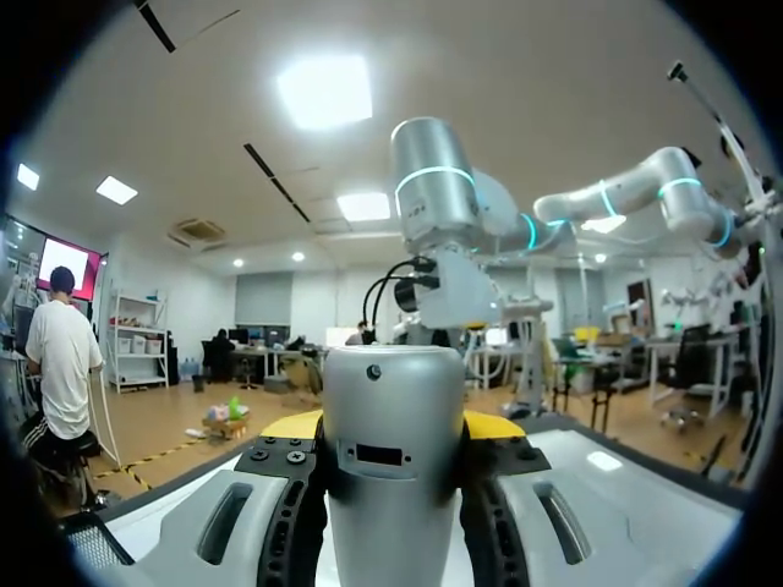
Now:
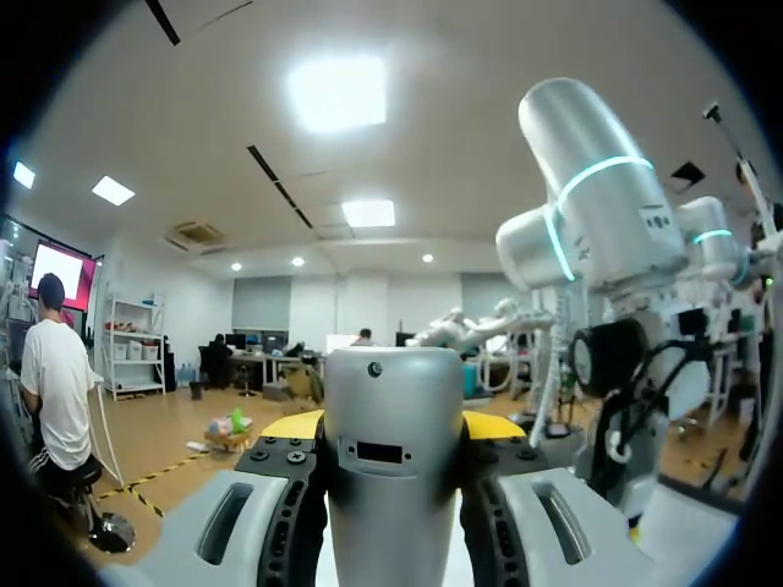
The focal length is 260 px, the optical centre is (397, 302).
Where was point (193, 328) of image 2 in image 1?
[197, 323]
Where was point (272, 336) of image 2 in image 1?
[274, 331]
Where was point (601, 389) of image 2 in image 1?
moved
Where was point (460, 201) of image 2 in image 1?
hidden
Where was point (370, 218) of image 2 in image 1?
[365, 211]
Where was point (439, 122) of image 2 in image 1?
[425, 115]
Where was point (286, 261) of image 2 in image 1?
[286, 256]
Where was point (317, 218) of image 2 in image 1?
[314, 213]
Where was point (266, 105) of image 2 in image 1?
[259, 106]
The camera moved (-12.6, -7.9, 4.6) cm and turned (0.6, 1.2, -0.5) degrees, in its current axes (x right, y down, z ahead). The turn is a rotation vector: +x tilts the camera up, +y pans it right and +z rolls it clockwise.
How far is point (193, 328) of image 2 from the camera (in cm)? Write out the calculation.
In image 1: (197, 323)
Lens distortion: too large to triangulate
Estimated depth ≈ 393.1 cm
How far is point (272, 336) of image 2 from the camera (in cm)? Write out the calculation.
In image 1: (274, 331)
Lens distortion: too large to triangulate
Estimated depth ≈ 469.0 cm
